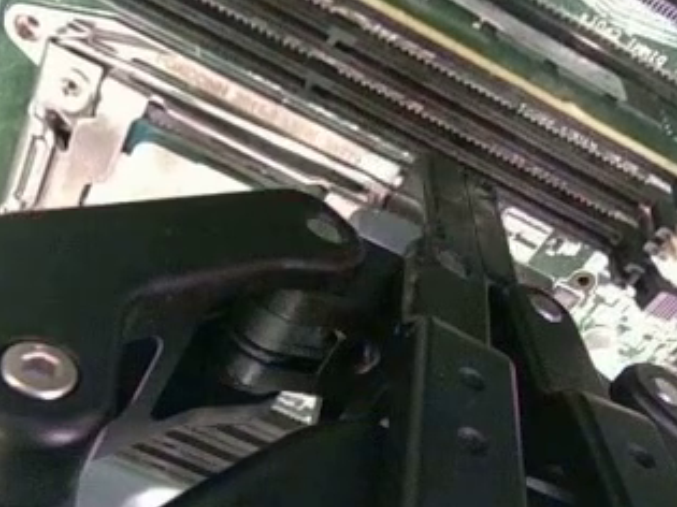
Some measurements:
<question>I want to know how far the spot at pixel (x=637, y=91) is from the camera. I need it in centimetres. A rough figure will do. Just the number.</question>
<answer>15</answer>
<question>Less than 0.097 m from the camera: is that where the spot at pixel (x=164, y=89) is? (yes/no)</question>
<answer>no</answer>
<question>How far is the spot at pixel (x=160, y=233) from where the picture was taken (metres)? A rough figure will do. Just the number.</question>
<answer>0.10</answer>
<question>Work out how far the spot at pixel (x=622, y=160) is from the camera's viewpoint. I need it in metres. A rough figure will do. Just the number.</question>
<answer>0.17</answer>
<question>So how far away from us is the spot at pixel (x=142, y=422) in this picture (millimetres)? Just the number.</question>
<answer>97</answer>
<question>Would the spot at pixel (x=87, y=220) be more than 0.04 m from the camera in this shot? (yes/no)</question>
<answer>yes</answer>
